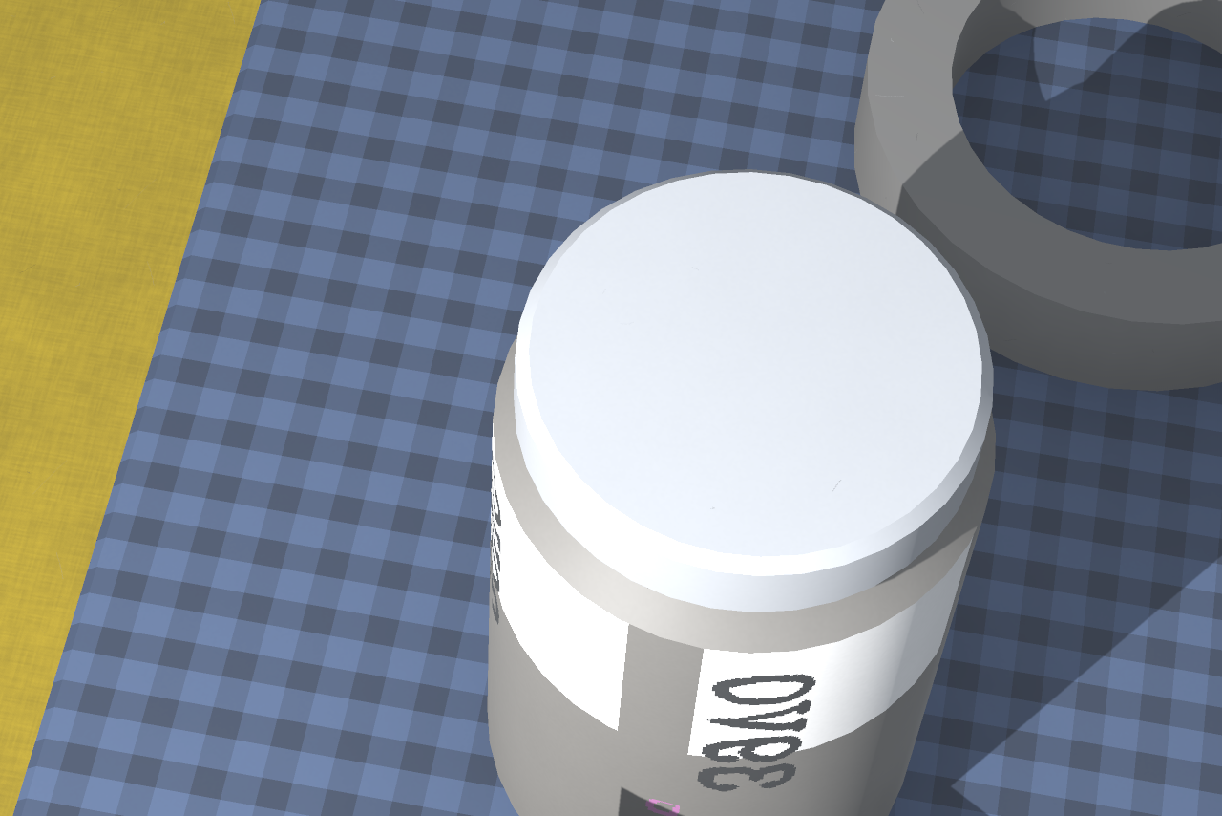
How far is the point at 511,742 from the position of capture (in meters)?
0.51

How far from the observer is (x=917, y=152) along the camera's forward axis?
589 mm

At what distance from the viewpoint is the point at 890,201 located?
593mm

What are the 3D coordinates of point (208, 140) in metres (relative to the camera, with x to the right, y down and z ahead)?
(-0.232, -0.154, 1.744)

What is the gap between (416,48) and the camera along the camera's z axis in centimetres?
62.7

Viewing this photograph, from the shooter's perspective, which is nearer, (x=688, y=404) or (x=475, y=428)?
(x=688, y=404)

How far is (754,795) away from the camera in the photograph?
0.48 meters

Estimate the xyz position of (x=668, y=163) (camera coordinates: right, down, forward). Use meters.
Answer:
(0.012, -0.050, 0.615)

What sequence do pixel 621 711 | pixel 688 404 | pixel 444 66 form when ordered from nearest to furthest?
pixel 688 404 → pixel 621 711 → pixel 444 66

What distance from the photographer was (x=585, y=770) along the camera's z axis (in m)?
0.49

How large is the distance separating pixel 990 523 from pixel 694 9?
0.440 ft

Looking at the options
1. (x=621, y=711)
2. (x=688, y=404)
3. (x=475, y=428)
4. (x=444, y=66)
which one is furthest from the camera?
(x=444, y=66)

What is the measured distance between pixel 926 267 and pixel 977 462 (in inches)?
1.22

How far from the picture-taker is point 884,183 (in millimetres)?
594

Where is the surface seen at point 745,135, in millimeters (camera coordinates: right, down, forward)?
(27, -56, 619)

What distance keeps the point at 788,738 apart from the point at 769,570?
0.05 metres

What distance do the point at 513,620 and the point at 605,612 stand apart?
0.04 metres

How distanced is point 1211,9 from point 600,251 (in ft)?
0.74

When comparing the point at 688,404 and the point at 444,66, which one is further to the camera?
the point at 444,66

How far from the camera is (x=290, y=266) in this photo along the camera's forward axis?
59.8 cm

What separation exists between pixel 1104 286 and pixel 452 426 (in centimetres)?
12.7

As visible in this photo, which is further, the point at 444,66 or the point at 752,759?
the point at 444,66

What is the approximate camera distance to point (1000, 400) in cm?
58.8
